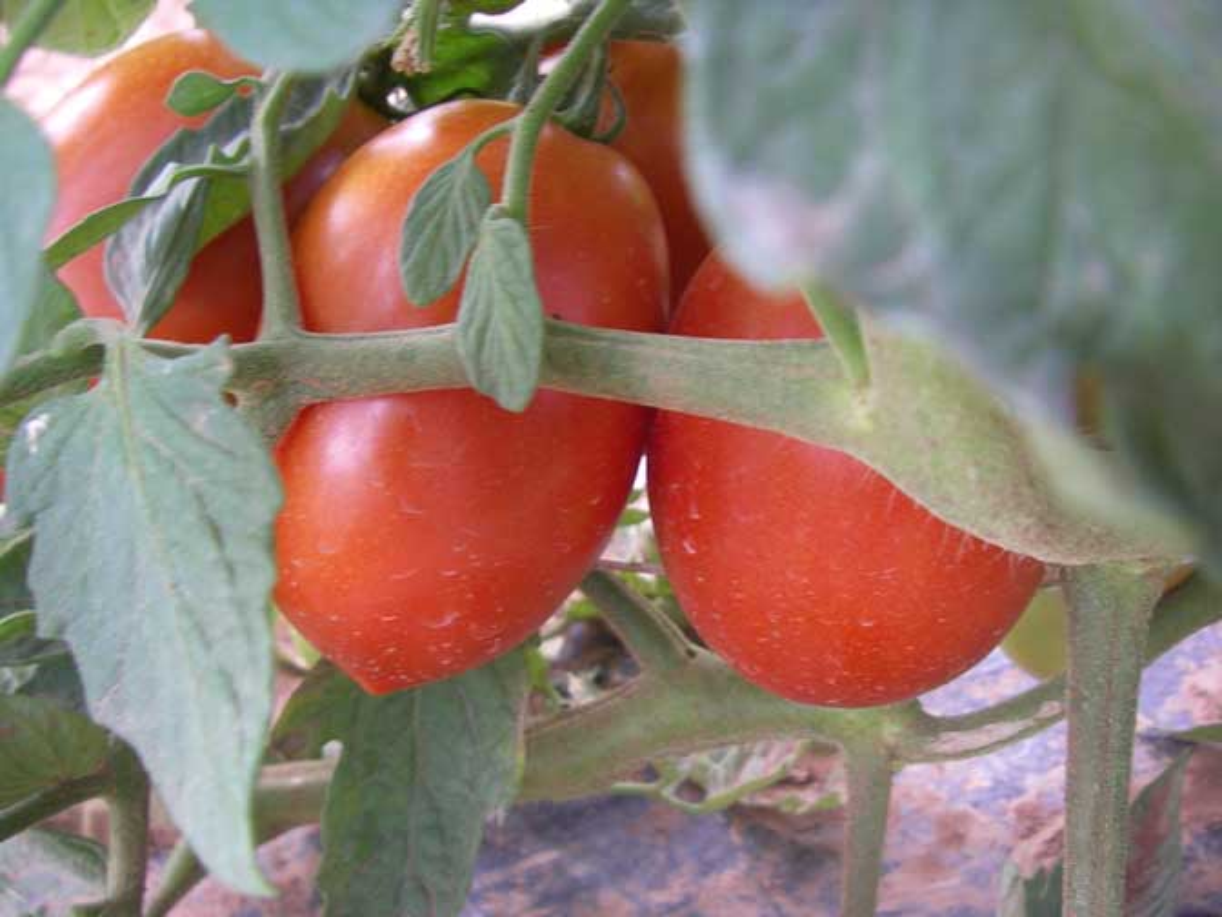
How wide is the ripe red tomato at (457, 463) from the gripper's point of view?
I'd estimate 4.3 centimeters.
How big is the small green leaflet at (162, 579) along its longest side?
It's about 5.8 centimeters long.
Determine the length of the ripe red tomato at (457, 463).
It's about 7.8 centimeters long.
